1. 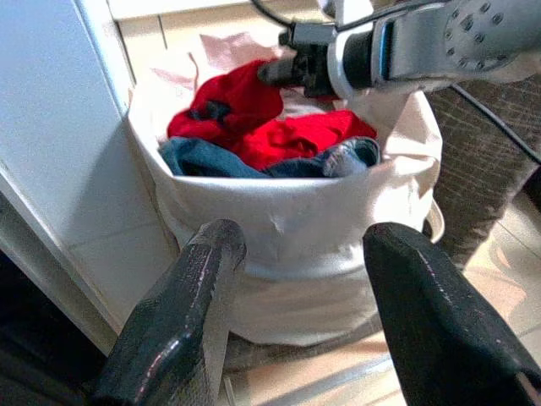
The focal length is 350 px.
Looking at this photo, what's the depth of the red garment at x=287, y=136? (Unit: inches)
17.8 in
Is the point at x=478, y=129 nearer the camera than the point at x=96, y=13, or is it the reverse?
The point at x=96, y=13
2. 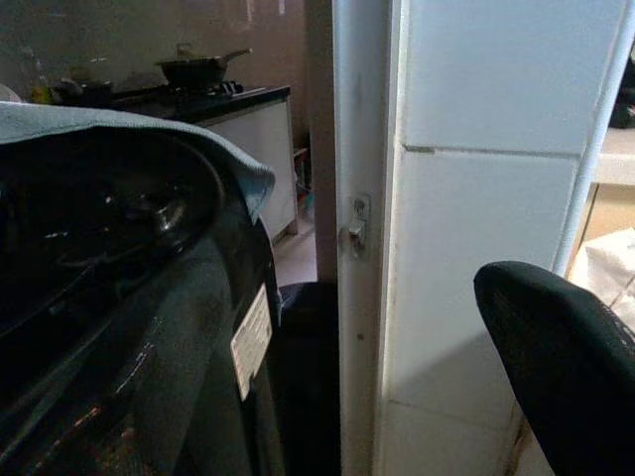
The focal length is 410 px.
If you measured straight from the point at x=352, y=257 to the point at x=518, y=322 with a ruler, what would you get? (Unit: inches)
10.8 in
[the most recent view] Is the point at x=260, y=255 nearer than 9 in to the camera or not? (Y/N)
N
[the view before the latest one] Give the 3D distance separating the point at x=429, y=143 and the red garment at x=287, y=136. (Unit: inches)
7.0 in
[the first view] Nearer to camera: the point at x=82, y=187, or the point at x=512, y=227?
The point at x=82, y=187
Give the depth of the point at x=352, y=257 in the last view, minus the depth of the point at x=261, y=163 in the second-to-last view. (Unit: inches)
-2.8 in
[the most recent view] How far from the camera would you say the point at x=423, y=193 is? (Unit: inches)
12.5 in
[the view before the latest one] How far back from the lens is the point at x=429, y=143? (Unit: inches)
13.7 in
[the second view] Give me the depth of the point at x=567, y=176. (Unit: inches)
11.0 in
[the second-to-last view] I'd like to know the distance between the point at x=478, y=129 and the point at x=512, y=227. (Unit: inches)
29.4 in
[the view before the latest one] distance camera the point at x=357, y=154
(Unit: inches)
13.8 in
